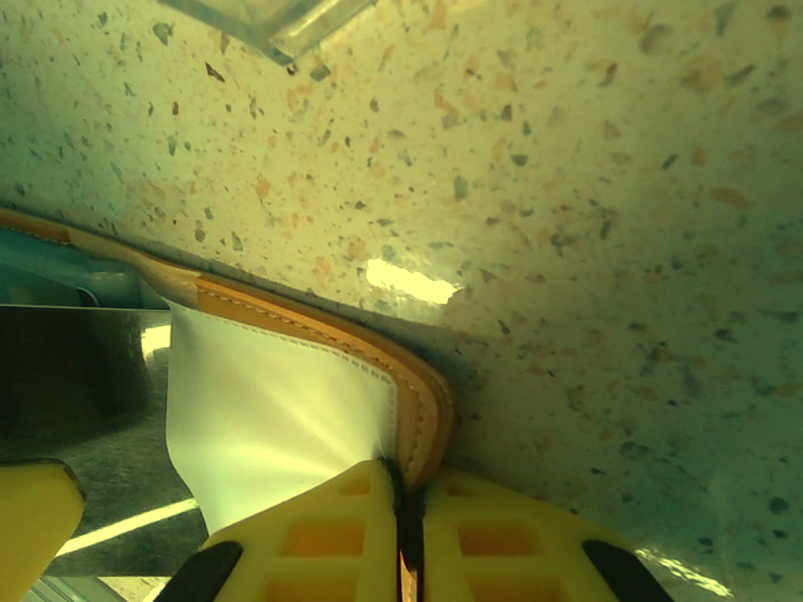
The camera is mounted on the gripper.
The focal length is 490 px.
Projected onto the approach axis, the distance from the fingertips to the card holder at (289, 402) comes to 8 mm.
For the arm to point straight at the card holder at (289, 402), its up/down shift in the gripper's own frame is 14 mm up.
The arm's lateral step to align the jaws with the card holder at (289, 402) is 23 mm to the left.
